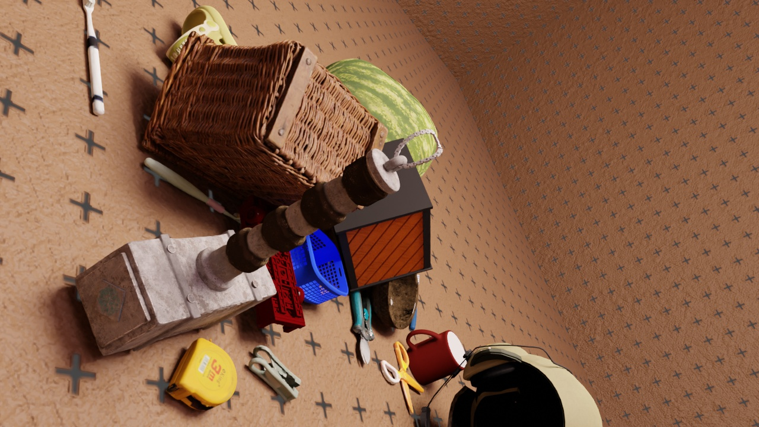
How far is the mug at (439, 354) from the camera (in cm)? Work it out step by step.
Opposite edges: (407, 352), (465, 352)
Actual size across the line of sight ≈ 10.3 cm
Apparent size = 465 - 407 = 58 px
Focal length ≈ 540 px
Depth = focal length × actual size / apparent size = 540 × 10.3 / 58 = 95.9 cm
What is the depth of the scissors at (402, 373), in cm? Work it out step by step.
Opposite edges: (395, 341), (412, 414)
Actual size across the line of sight ≈ 12.5 cm
Apparent size = √((412 - 395)² + (414 - 341)²) = 75 px
Depth = focal length × actual size / apparent size = 540 × 12.5 / 75 = 90.0 cm
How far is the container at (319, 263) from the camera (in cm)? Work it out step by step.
Opposite edges: (309, 235), (329, 300)
Actual size across the line of sight ≈ 9.5 cm
Apparent size = √((329 - 309)² + (300 - 235)²) = 68 px
Depth = focal length × actual size / apparent size = 540 × 9.5 / 68 = 75.4 cm
